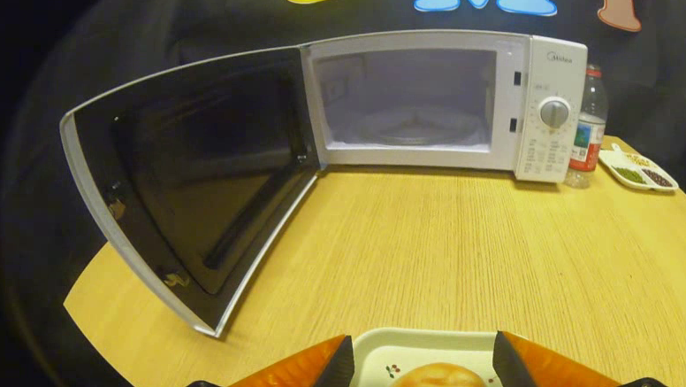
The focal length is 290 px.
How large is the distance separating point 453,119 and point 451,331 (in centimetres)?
31.7

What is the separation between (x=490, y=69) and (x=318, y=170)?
30.3cm

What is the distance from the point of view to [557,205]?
30.5 cm

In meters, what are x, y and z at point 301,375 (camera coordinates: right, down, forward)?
(-0.024, 0.084, 0.098)

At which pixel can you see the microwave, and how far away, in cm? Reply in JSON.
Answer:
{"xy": [452, 104], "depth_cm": 35.7}

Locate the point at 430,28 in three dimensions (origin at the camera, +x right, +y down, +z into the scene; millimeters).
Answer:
(172, -465, 573)

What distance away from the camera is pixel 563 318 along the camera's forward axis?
16.9cm

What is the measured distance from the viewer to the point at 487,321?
0.194m

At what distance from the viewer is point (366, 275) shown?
0.276 m

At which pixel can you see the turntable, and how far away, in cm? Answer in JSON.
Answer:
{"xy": [410, 128], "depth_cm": 40.9}

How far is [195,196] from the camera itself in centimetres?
23.3

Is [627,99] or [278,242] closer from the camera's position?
[278,242]

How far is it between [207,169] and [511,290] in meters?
0.305

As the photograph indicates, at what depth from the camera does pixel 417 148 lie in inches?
16.14

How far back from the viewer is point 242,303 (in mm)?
278

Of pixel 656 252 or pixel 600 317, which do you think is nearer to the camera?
pixel 600 317

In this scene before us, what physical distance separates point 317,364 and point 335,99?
383 mm

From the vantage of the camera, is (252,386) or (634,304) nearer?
(252,386)

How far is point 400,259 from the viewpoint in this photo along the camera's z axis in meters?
0.285
